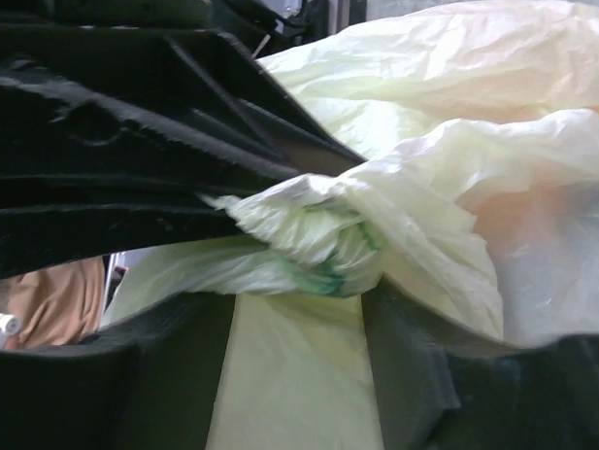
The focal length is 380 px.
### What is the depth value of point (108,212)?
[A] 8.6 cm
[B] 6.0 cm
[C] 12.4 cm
[A]

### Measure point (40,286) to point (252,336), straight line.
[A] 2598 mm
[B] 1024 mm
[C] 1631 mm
[B]

